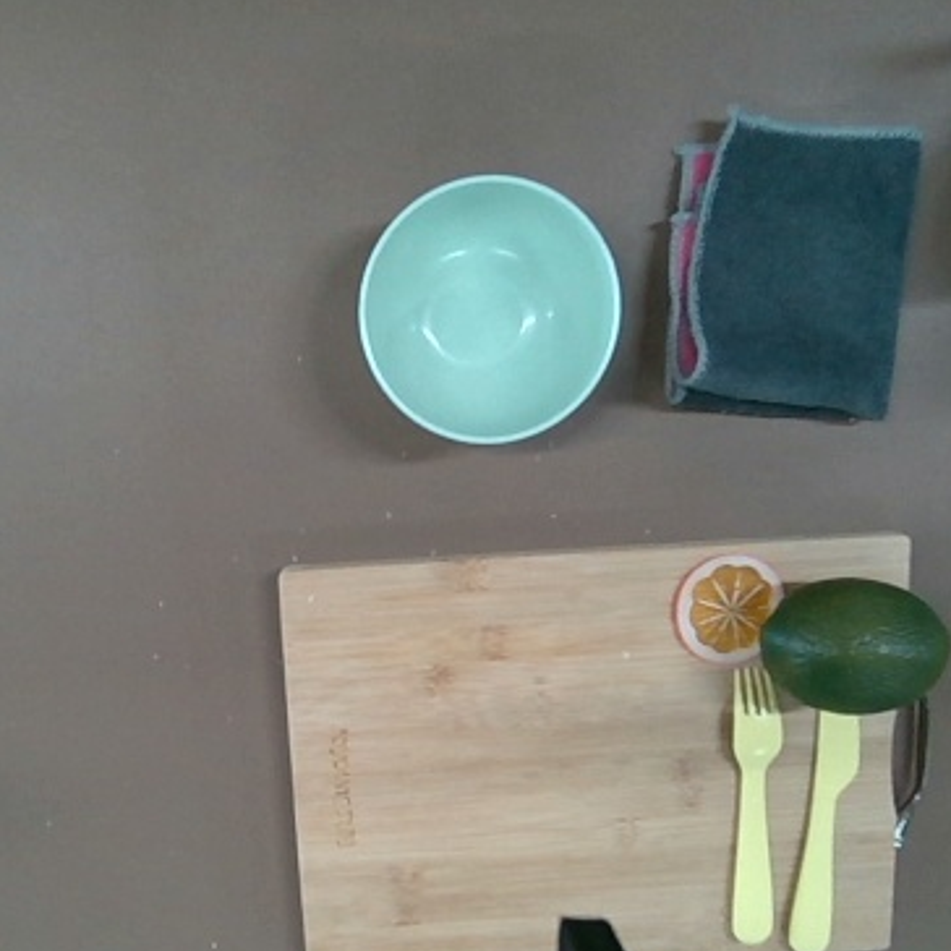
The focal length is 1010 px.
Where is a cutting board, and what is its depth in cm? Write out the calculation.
Pixel: (513, 764)
Edges: (592, 552), (614, 925)
Apparent span = sqrt((614 - 592)^2 + (925 - 552)^2) = 374 px
Actual span: about 21.1 cm
Depth = focal length * actual span / apparent span = 1010 * 21.1 / 374 = 57.0 cm
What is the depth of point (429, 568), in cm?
52.4
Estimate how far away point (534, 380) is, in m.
0.494
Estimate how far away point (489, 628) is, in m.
0.529
